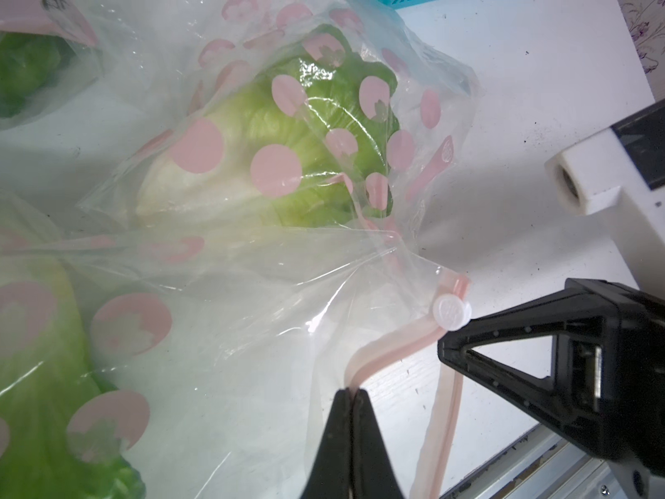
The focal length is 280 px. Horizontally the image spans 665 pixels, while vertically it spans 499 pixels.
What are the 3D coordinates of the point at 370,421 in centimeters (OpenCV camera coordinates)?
(1.1, 4.5, 7.8)

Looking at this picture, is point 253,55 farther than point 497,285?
No

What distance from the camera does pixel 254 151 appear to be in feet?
0.482

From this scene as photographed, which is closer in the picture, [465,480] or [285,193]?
[285,193]

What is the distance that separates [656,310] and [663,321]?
14 millimetres

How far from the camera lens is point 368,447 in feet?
0.225

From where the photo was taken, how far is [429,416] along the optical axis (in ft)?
0.849

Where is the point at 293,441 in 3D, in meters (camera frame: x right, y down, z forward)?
(-0.031, 0.146, 0.232)

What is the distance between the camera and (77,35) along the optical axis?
15.3 centimetres

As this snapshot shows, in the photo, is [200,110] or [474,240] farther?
[474,240]

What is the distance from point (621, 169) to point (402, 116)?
121mm

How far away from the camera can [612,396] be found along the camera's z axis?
4.42 inches

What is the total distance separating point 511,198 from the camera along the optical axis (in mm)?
312

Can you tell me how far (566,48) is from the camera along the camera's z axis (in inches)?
14.57

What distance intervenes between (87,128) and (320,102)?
0.186m

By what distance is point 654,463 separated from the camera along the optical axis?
4.11 inches

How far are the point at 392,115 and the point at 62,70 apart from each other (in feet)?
0.799
